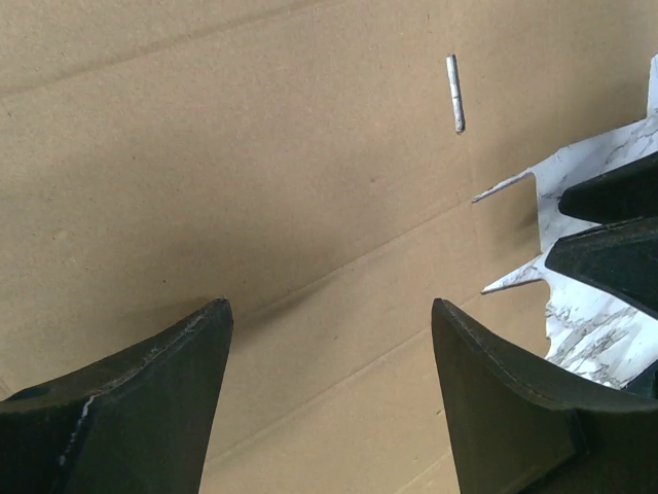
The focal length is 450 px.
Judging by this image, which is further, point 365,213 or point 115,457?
point 365,213

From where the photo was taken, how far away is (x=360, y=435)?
8.35 inches

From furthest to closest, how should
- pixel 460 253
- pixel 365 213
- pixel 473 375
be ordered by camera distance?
1. pixel 460 253
2. pixel 365 213
3. pixel 473 375

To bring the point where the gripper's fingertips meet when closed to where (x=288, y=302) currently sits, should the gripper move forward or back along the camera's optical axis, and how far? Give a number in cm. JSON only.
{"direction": "forward", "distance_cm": 2.1}

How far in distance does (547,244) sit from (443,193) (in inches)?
3.21

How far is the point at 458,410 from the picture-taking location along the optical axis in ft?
0.36

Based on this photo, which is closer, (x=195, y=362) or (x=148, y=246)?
(x=195, y=362)

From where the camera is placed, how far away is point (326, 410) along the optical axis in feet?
0.65

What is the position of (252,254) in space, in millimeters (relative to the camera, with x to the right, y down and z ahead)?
(-26, 3, 157)

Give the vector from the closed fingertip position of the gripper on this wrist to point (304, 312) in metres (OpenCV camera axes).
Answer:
(-0.010, 0.005, 0.025)

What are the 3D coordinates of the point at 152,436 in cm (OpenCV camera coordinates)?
(-3.5, 3.8, 9.0)

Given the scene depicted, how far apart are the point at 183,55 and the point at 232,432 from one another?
13.8 centimetres

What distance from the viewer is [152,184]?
13.6cm

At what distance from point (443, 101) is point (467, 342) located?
0.10 m

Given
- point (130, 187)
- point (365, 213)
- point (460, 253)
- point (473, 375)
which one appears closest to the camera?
point (473, 375)

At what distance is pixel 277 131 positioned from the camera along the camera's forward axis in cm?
14.7

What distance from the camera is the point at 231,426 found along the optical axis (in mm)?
177

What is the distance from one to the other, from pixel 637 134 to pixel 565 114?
0.06m

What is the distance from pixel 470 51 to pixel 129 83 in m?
0.12

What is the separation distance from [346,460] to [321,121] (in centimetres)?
15.8

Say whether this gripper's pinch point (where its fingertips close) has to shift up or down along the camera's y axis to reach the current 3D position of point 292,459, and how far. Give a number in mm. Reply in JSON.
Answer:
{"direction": "down", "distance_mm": 74}

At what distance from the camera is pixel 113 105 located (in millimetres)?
125

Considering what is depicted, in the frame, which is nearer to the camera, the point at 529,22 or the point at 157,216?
the point at 157,216

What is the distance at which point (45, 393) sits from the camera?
0.07m

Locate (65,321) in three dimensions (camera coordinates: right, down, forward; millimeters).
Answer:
(-79, 23, 137)

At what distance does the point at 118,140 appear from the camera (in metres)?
0.13

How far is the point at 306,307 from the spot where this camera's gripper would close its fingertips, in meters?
0.03
